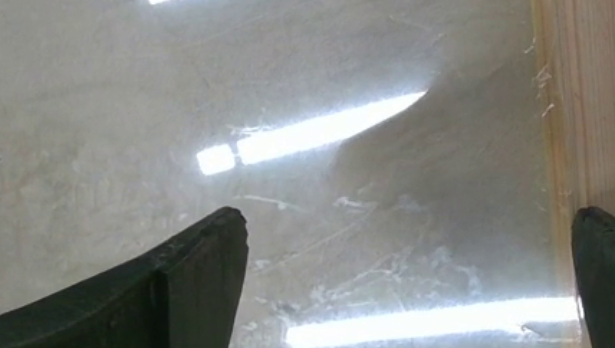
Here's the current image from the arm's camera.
point (338, 114) compared to point (17, 32), nearer	point (338, 114)
measured distance point (17, 32) to point (217, 61) (cm)	7.1
point (217, 61) observed depth (cm)	19.2
range to point (484, 324) (cm)	18.2
point (348, 87) to point (338, 114) straight line (cm)	0.9
point (377, 304) z-depth (cm)	19.4
